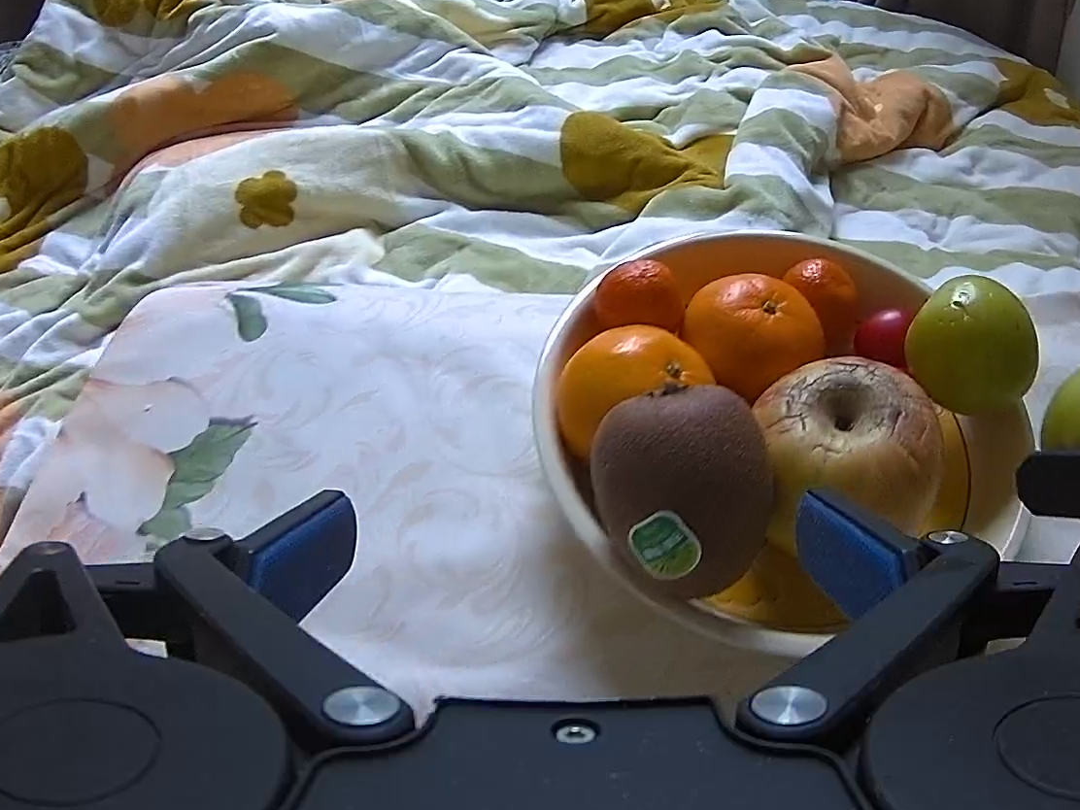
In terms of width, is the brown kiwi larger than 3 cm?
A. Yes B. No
A.
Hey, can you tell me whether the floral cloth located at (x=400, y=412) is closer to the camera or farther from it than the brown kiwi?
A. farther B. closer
A.
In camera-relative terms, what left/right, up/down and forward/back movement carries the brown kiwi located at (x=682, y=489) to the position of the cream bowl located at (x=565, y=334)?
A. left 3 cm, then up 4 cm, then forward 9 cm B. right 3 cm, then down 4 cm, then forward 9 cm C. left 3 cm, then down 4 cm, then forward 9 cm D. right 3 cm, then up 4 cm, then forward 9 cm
A.
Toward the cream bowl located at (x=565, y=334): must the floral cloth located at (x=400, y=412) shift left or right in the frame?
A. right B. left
A.
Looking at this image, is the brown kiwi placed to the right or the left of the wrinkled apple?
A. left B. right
A.
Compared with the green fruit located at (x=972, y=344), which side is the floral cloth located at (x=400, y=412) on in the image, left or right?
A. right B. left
B.
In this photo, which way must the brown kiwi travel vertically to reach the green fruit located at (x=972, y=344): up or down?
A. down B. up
B.
